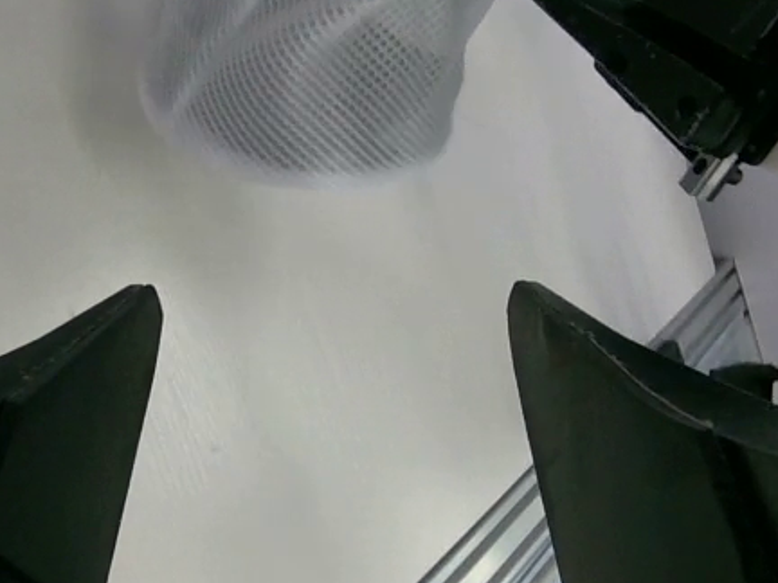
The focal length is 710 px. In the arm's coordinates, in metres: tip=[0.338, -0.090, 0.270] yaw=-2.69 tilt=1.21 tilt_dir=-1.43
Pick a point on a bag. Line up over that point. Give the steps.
Bag: at (317, 67)
Where the gripper would land: (18, 343)
Gap right in the picture ≈ 0.059 m
Gap up in the picture ≈ 0.100 m
Picture right, in the arm's axes = (cos(yaw), sin(yaw)) = (cos(-2.69), sin(-2.69)) = (-0.900, -0.436)
Picture up, in the arm's axes = (-sin(yaw), cos(yaw)) = (0.436, -0.900)
Move = gap right × picture right + gap up × picture up = 0.059 × (-0.900, -0.436) + 0.100 × (0.436, -0.900) = (-0.010, -0.116) m
New position = tip + move = (0.338, -0.090) + (-0.010, -0.116) = (0.328, -0.206) m
Length of the move = √((-0.010)² + (-0.116)²) = 0.116 m
Lined up before the move (within 0.02 m)? 0.116 ≥ 0.02, so no
